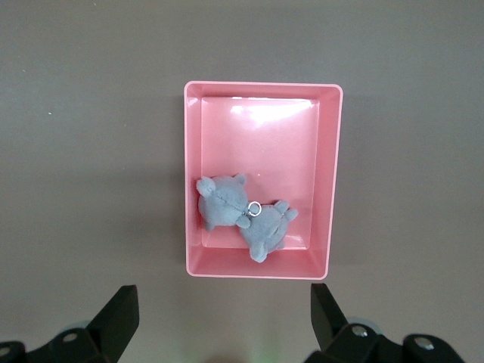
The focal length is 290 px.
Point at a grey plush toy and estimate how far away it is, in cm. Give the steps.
Pixel: (265, 234)
Edges: (249, 247), (290, 209)
Apparent span = sqrt((290 - 249)^2 + (247 - 209)^2) = 56 px
True span: about 10.5 cm
Depth = focal length * true span / apparent span = 290 * 10.5 / 56 = 54.4 cm
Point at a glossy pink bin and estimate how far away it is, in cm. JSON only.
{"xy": [273, 132], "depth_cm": 54.9}
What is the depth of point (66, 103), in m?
0.55
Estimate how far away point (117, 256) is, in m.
0.60
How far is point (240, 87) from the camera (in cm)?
46.2
